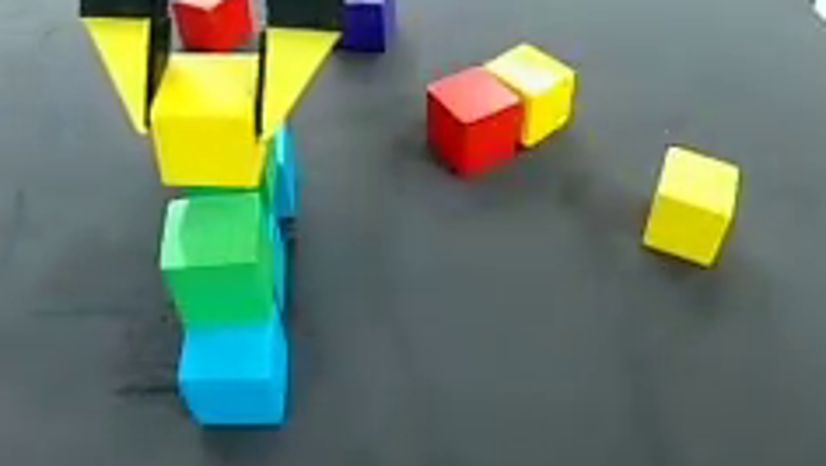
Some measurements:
(1) Quick check: the green cube at x=215, y=254 wider than 7 cm? Return JSON.
Solution: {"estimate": false}
(2) Estimate the blue cube at x=232, y=366's real width, not how big it looks in the image. Use cm. Return JSON.
Solution: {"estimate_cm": 3.4}
(3) Looking at this photo, what's the depth of the green cube at x=215, y=254? Use cm. Return JSON.
Solution: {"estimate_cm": 22.0}
(4) Ignore everything else; how wide is the red cube at x=474, y=120? Use cm. Return JSON.
Solution: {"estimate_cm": 3.9}
